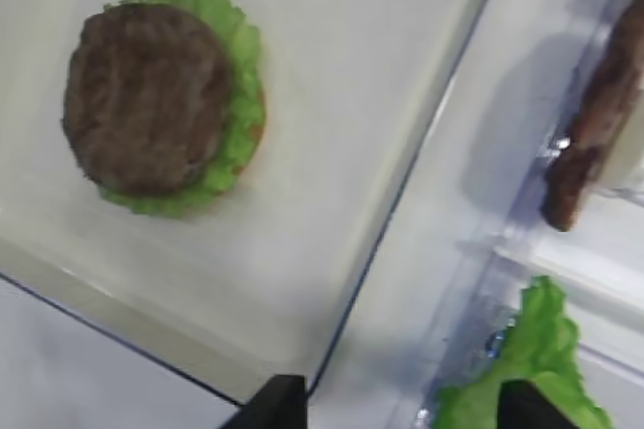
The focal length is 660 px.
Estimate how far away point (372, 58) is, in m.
0.324
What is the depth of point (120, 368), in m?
0.362
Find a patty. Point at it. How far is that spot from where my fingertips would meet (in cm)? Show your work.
Where the fingertips would meet: pixel (408, 411), depth ≈ 12.2 cm
Patty: pixel (151, 74), depth ≈ 31.3 cm
Forward = object depth - fingertip depth = 31.3 - 12.2 = 19.1 cm
Right of the fingertips ≈ -12.2 cm
Down from the fingertips ≈ -12.0 cm
Total distance = √(forward² + right² + down²) = √(19.1² + (-12.2)² + (-12.0)²) = 25.6 cm
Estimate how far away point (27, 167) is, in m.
0.375
